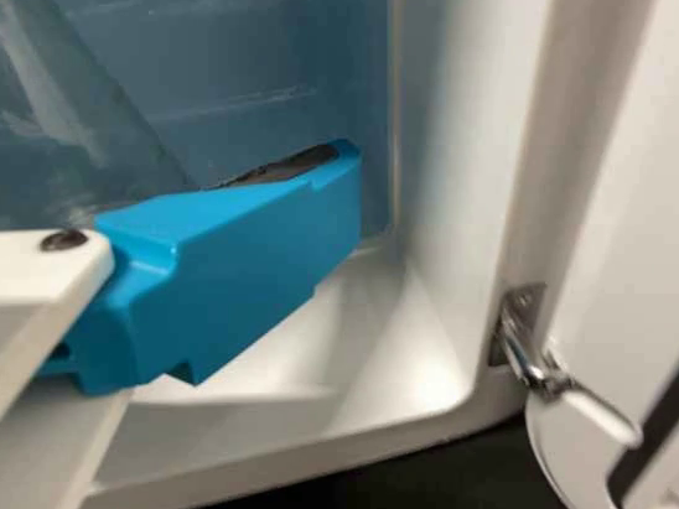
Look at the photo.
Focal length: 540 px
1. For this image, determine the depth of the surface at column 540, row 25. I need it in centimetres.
9.3cm
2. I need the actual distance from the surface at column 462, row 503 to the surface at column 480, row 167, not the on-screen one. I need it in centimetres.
11.0cm
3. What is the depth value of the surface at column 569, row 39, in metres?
0.093m
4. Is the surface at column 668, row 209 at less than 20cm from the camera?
Yep
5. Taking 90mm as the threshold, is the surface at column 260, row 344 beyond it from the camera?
Yep
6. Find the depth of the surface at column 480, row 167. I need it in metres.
0.127m
